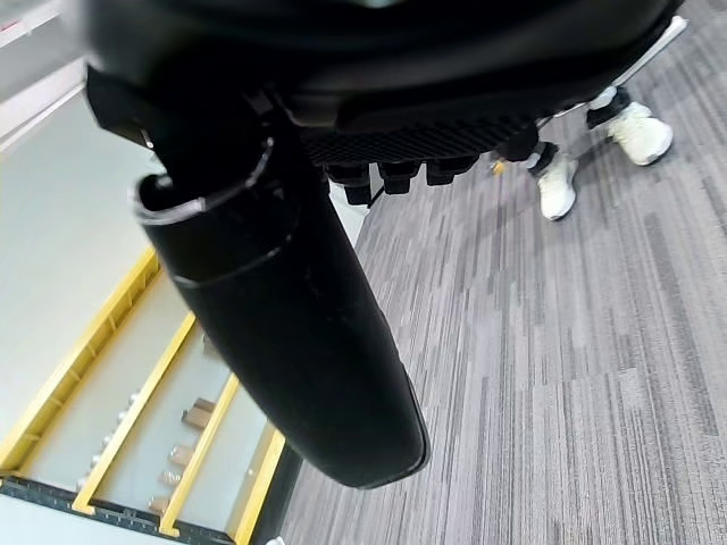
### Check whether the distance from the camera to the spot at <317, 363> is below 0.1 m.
Yes

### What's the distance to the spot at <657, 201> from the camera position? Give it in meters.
Roughly 0.793 m

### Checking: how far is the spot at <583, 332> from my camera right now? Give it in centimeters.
Roughly 79.7 cm

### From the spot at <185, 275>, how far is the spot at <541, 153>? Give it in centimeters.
Roughly 120.6 cm

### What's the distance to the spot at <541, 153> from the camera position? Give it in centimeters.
Roughly 104.4 cm

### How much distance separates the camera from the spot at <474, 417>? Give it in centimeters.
Roughly 95.8 cm

